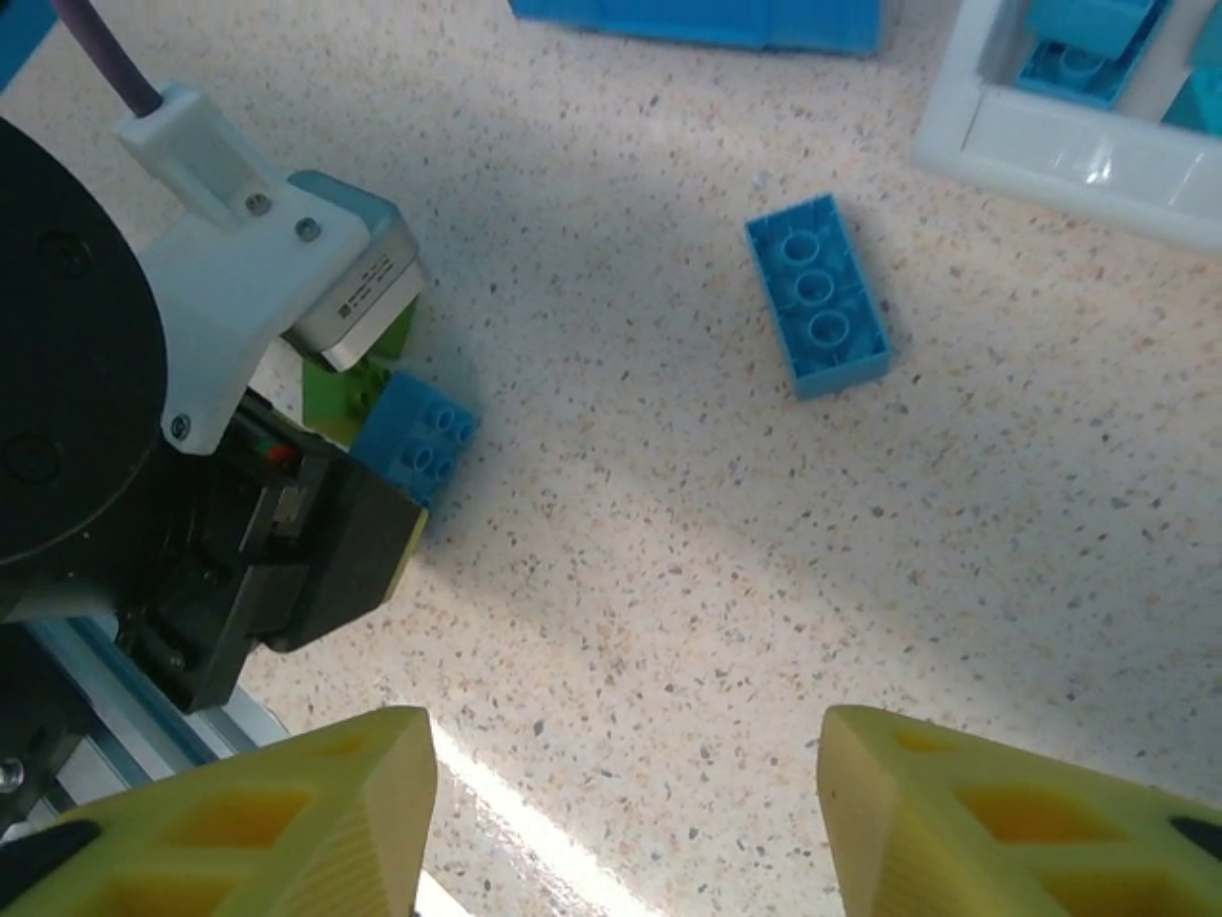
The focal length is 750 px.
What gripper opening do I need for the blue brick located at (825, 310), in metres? Around 0.031 metres across.
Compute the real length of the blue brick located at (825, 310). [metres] I'd guess 0.066 metres.
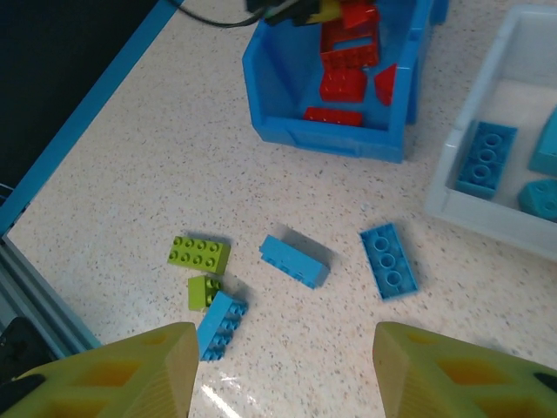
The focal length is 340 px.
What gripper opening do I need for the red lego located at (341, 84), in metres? Around 0.035 metres across.
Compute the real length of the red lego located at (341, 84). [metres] I'd guess 0.049 metres.
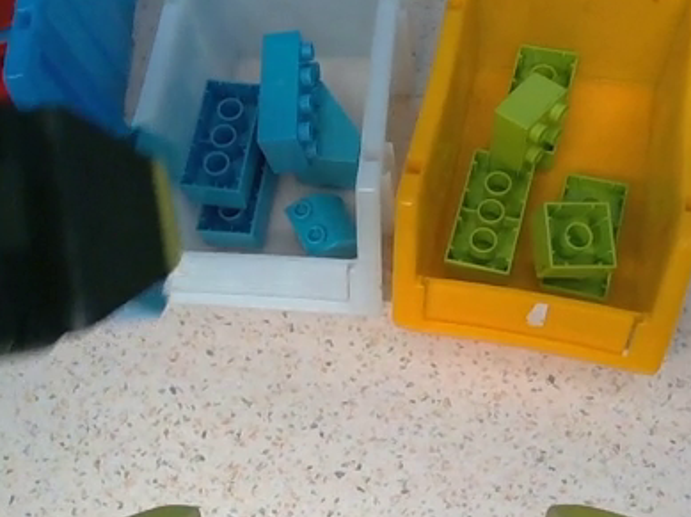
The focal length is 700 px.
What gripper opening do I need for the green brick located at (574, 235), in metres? Around 0.037 metres across.
